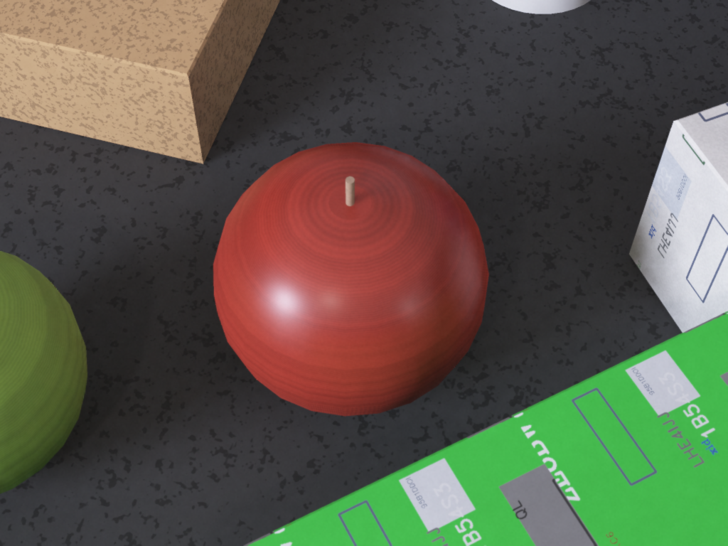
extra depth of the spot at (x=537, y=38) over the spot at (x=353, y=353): 148 mm
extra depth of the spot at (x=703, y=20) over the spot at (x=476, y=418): 101 mm
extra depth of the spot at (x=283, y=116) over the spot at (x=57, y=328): 115 mm
